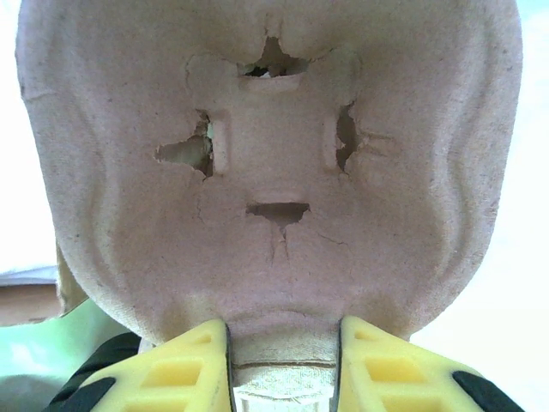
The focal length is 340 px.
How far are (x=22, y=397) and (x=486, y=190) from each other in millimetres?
297

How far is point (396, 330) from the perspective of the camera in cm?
8.9

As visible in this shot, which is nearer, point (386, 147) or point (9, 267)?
point (386, 147)

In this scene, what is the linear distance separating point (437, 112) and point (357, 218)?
0.04 meters

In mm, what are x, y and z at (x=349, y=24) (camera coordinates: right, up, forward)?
(19, 47, 85)

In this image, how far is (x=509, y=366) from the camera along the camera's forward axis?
200 mm

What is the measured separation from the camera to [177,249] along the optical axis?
9.7 centimetres

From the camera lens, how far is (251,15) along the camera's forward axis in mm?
82

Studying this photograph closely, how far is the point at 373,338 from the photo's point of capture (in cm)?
7.7

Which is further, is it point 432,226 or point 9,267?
point 9,267

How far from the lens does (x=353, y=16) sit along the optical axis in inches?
3.22

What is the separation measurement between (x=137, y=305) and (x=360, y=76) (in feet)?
0.29

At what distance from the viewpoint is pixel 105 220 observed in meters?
0.08

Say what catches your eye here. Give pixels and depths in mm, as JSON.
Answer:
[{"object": "pulp cup carrier", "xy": [274, 172], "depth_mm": 113}]

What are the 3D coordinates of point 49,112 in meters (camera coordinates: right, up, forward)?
(-0.047, 0.019, 0.068)

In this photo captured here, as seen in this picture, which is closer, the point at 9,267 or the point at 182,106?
the point at 182,106

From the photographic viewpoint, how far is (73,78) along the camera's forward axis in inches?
2.70

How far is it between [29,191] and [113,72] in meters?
0.12
